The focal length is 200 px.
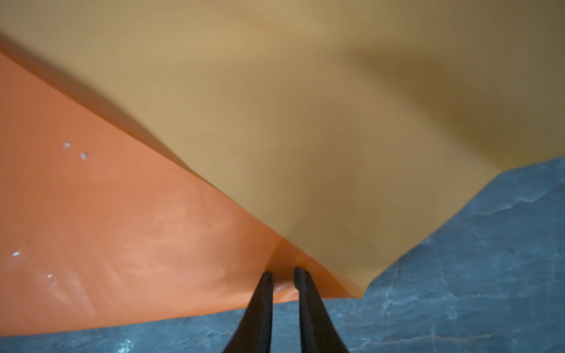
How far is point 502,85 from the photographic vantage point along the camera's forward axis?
64mm

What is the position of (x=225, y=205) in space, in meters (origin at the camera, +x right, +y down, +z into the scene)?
(-0.025, 0.014, 0.082)

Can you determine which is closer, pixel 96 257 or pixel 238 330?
pixel 238 330

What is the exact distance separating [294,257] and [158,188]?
63 mm

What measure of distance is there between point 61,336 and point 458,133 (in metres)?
0.225

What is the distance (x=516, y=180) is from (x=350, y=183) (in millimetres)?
62

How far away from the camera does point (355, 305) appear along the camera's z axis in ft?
0.328

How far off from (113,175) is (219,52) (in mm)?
59

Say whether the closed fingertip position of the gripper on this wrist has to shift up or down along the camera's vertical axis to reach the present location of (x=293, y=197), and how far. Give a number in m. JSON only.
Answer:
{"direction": "up", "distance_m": 0.040}

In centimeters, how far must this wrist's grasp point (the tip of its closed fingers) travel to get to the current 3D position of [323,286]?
2.0

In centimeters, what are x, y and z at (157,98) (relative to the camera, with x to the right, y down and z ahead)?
(-4.3, -2.2, 6.6)

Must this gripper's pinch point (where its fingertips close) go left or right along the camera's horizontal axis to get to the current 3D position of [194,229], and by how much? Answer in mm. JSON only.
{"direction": "left", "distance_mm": 38}

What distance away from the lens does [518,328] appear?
0.333 ft

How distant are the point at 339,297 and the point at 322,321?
4.0cm

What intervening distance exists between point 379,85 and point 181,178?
7.8 cm

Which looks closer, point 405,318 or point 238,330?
point 238,330

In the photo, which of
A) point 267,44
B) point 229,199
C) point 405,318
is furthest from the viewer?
point 405,318

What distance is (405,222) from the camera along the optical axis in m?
0.082

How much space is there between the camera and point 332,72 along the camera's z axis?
0.064 metres

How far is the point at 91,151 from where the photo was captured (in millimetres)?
72

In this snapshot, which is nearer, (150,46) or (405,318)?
(150,46)

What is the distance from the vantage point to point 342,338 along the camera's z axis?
108 millimetres

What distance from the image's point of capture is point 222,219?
3.32 inches

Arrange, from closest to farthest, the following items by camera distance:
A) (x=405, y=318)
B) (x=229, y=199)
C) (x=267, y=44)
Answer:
(x=267, y=44)
(x=229, y=199)
(x=405, y=318)

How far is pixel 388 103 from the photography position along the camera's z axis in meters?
0.067

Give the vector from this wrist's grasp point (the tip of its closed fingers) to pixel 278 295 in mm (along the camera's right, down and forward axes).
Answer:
(-2, 7, 3)

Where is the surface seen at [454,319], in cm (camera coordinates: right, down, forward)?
(8.6, 7.1, 10.1)
